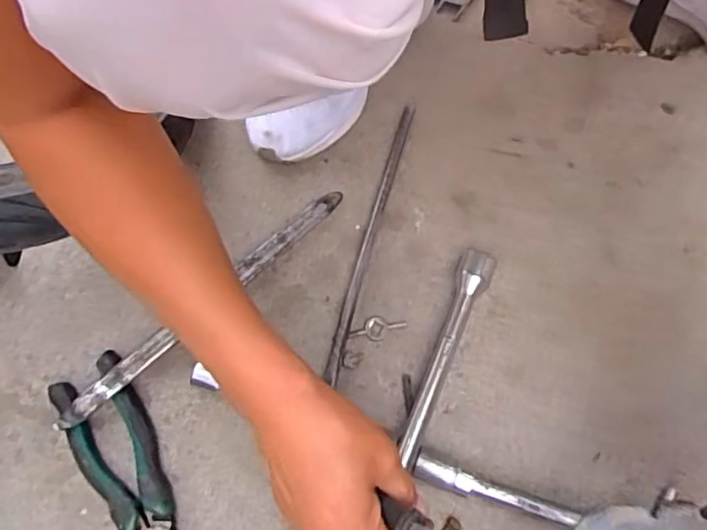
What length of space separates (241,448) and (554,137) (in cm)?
39.1

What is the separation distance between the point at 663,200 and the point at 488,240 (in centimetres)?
16.6

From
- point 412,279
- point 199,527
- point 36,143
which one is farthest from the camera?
point 412,279

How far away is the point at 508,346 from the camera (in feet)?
1.657

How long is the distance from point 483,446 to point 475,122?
0.963 feet

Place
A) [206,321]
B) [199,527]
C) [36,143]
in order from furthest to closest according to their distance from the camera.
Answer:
[199,527] > [206,321] > [36,143]

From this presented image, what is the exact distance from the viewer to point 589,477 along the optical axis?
469 millimetres

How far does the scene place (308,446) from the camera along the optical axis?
1.156ft

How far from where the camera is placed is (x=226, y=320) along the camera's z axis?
35.7 centimetres

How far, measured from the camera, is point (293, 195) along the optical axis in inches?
21.89

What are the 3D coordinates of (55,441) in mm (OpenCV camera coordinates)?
(-230, 135, 483)

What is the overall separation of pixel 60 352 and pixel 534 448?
388 mm

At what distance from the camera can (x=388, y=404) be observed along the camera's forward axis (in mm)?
491

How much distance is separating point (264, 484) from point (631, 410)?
0.952 feet

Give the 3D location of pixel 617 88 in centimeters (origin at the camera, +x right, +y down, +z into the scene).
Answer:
(26.2, -17.6, 58.6)

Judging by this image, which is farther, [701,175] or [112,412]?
[701,175]

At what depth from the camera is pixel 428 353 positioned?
50.3cm

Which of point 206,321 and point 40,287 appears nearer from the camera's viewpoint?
point 206,321

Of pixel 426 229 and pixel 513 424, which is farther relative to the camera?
pixel 426 229

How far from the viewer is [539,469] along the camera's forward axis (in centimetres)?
47.3

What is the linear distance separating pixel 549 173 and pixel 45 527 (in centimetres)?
50.2

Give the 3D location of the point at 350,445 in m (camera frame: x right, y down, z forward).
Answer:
(-0.001, 0.102, 0.354)

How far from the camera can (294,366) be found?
0.362m
